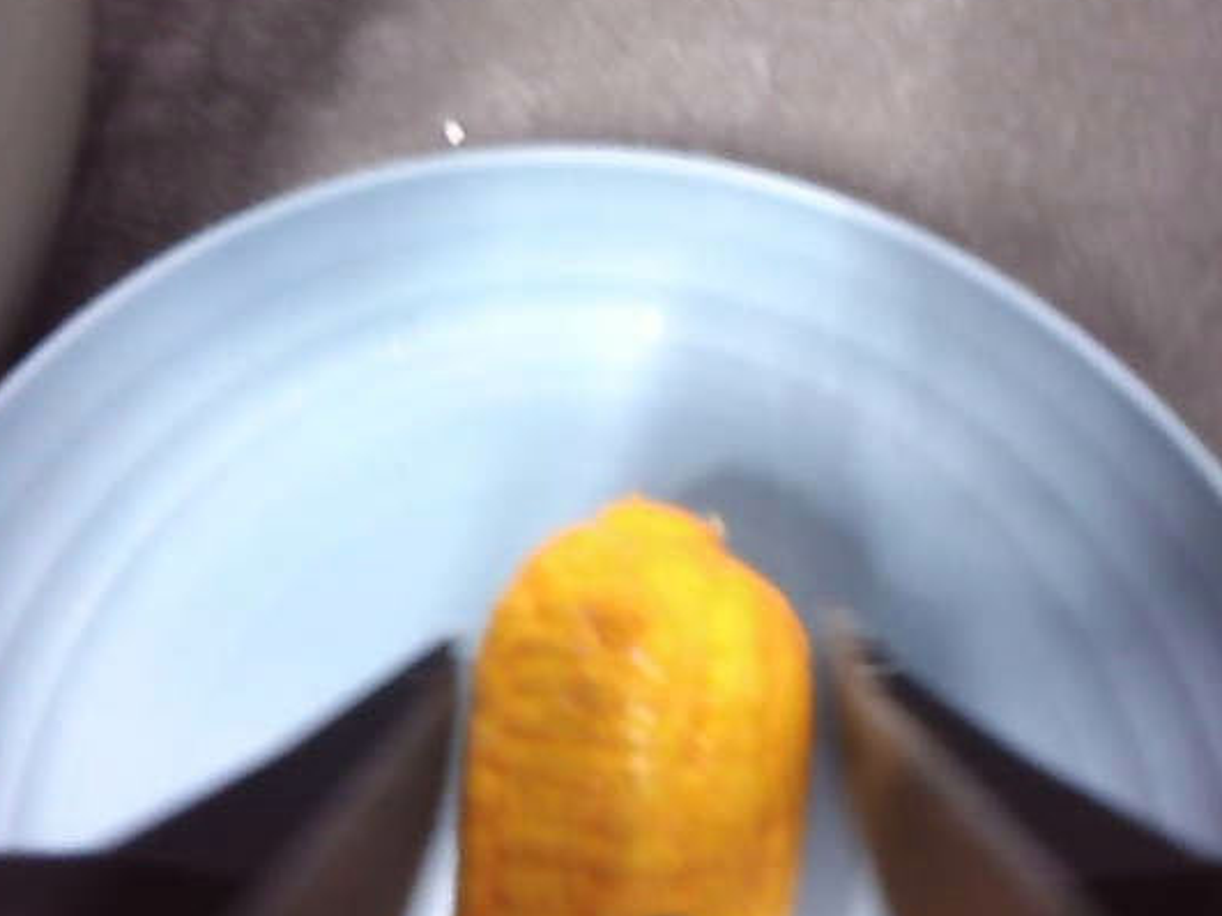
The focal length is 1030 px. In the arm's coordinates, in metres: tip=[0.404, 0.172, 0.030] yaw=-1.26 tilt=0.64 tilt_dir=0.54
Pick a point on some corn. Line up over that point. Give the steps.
Corn: at (634, 765)
Where the gripper would land: (650, 659)
Offset right in the picture ~ 0.004 m
Offset up in the picture ~ -0.012 m
Picture right, in the arm's axes = (cos(yaw), sin(yaw)) = (cos(-1.26), sin(-1.26)) = (0.306, -0.952)
Picture up, in the arm's axes = (-sin(yaw), cos(yaw)) = (0.952, 0.306)
Move = offset right * picture right + offset up * picture up = 0.004 * (0.306, -0.952) + (-0.012) * (0.952, 0.306) = (-0.010, -0.007) m
Target = tip + move = (0.404, 0.172) + (-0.010, -0.007) = (0.394, 0.165) m
Length of the move = sqrt((-0.010)**2 + (-0.007)**2) = 0.012 m
Lined up to begin with (within 0.02 m)? 0.012 < 0.02, so yes
